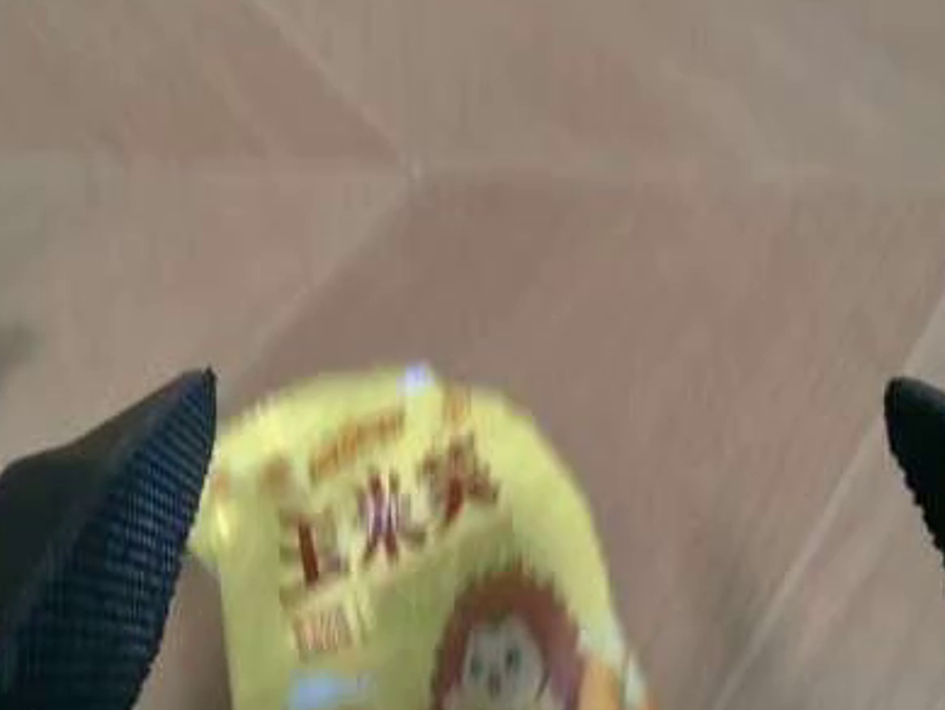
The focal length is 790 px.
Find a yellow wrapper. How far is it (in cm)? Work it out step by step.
Pixel: (438, 669)
Opposite edges: (228, 680), (615, 605)
Span in pixels = √((615 − 228)² + (680 − 605)²) = 394 px
Real span ≈ 10.0 cm
Depth = focal length × real span / span in pixels = 790 × 10.0 / 394 = 20.1 cm
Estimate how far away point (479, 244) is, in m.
0.247
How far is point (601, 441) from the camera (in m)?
0.228
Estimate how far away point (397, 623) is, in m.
0.190
